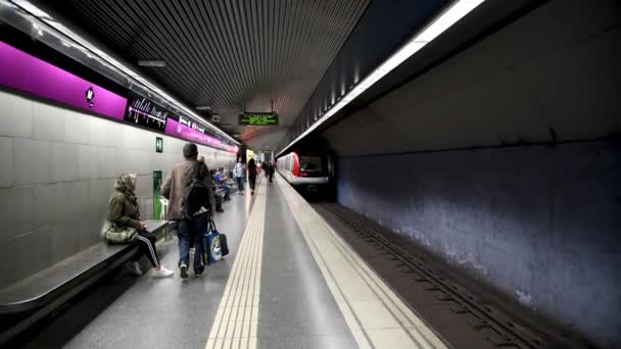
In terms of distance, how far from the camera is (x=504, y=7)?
290 centimetres

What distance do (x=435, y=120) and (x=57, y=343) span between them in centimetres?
607

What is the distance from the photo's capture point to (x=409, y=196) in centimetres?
816

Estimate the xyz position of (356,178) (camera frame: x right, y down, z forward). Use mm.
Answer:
(1916, 147, 13016)

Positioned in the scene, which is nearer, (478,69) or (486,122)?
(478,69)

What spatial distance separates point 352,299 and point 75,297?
8.71 feet

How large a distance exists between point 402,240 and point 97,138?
23.7 ft

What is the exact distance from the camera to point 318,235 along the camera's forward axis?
577cm

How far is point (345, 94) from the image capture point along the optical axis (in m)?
6.00

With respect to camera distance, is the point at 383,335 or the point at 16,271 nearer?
the point at 383,335

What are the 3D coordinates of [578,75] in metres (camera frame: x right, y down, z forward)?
(2.58, -0.96, 3.04)

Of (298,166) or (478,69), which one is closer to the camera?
(478,69)

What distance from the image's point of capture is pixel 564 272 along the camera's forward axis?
3635mm

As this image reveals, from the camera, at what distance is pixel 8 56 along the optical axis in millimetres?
2709

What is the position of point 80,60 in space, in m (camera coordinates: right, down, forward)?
(-2.70, -1.33, 3.70)

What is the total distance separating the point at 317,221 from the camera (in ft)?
23.3

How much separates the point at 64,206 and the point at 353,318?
3528 millimetres

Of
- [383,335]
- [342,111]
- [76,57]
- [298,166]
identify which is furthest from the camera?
[298,166]

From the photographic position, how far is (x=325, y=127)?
499 inches

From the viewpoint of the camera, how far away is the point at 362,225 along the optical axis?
416 inches

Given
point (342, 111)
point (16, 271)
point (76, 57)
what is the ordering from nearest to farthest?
point (16, 271) → point (76, 57) → point (342, 111)

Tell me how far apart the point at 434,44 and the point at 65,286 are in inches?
181

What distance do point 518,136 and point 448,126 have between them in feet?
4.94
